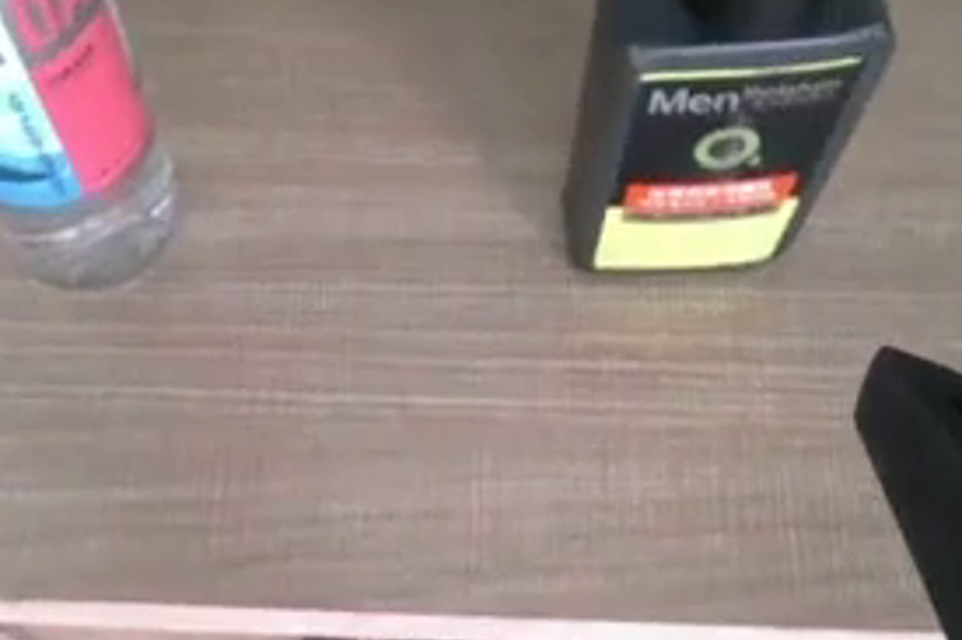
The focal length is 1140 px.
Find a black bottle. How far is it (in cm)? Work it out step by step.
Pixel: (739, 36)
Edges: (598, 29), (881, 74)
Apparent span = √((881 - 598)² + (74 - 29)²) = 287 px
Actual span ≈ 6.4 cm
Depth = focal length · actual span / apparent span = 1140 · 6.4 / 287 = 25.4 cm
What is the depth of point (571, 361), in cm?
33.0
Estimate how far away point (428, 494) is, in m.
0.321
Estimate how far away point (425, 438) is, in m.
0.327
